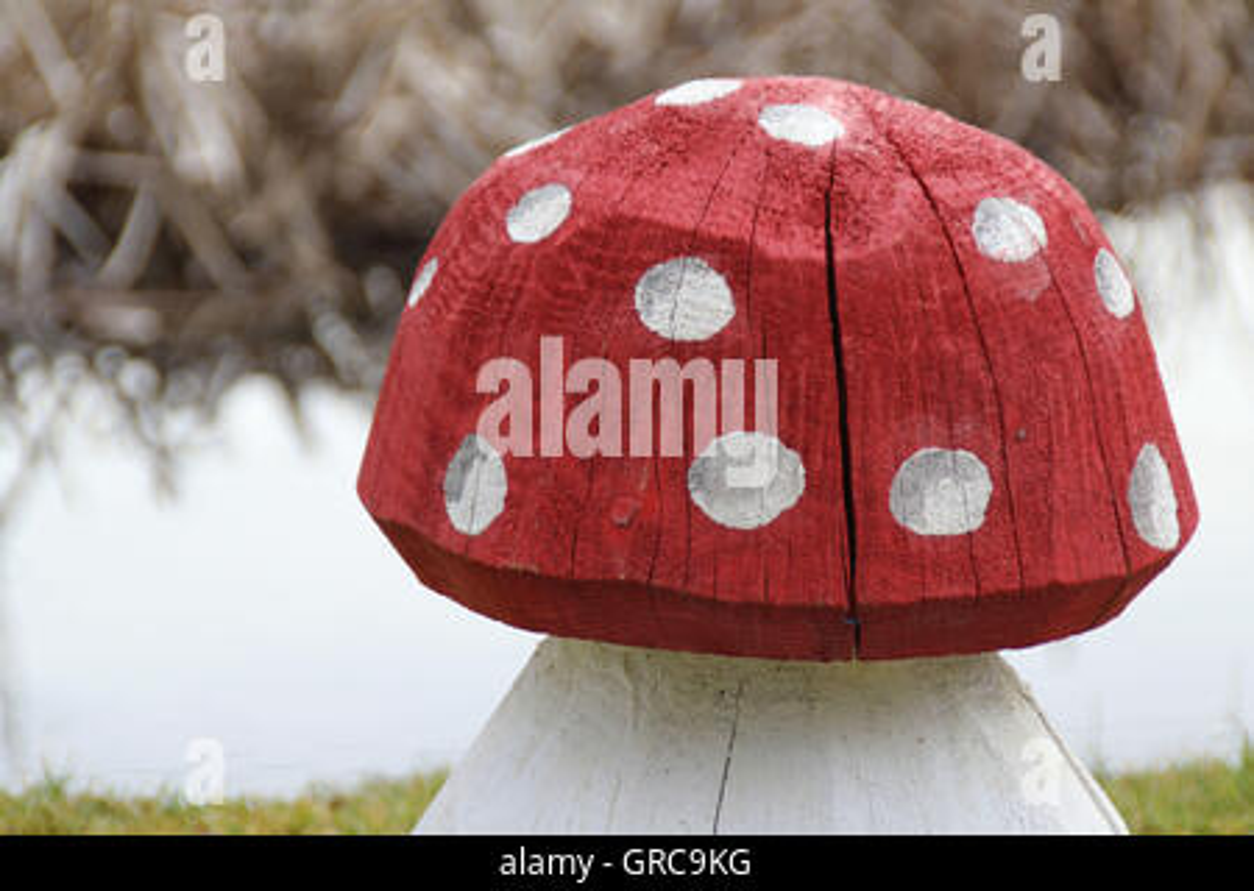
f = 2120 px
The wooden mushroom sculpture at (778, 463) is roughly 460mm across.
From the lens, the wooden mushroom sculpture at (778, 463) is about 1086mm away.
